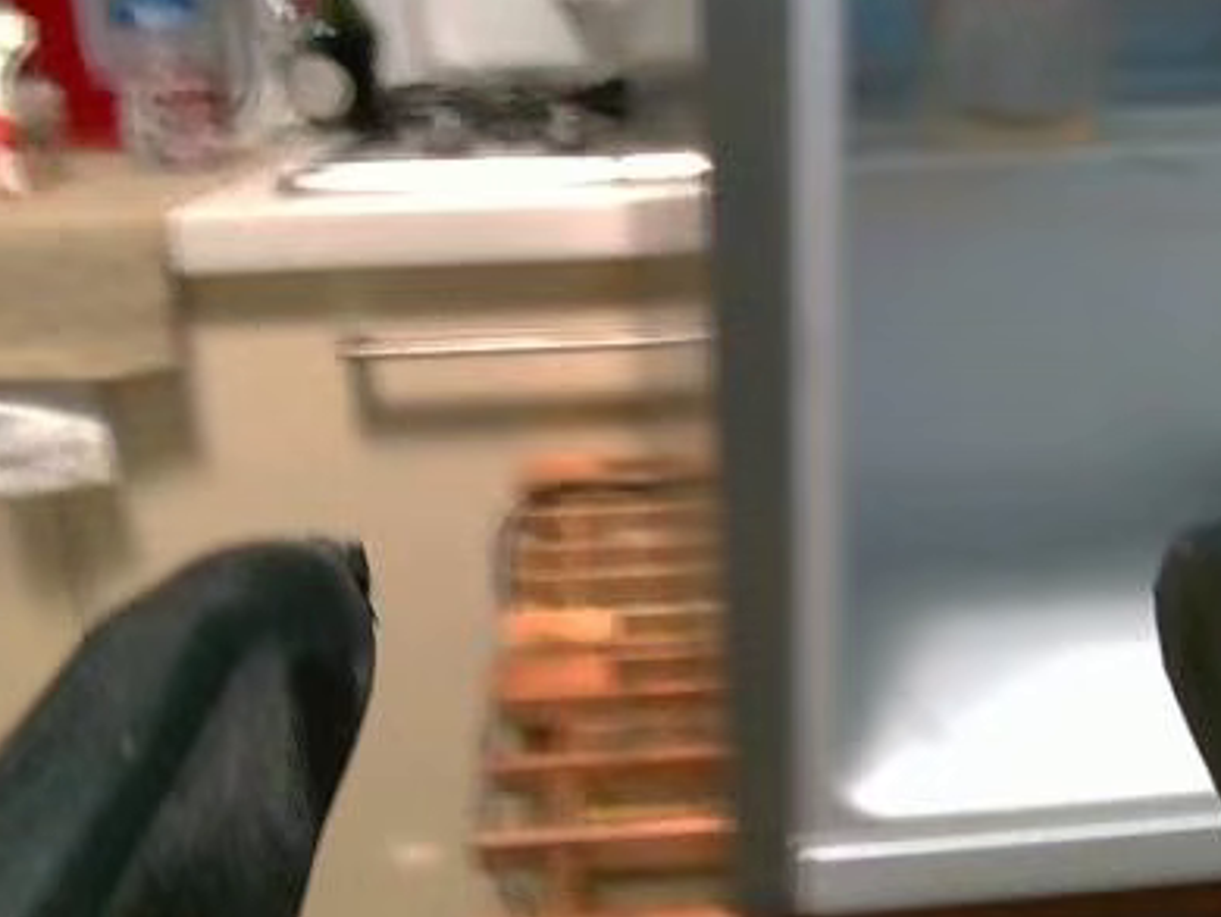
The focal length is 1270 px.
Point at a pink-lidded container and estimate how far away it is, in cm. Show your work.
Location: (1019, 26)
Edge pixels: (928, 20), (1106, 20)
Size in pixels = 1106 − 928 = 178 px
Physical size ≈ 5.8 cm
Depth = focal length × physical size / size in pixels = 1270 × 5.8 / 178 = 41.4 cm
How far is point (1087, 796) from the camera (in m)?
0.40
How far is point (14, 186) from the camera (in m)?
0.77
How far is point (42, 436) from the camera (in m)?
0.72
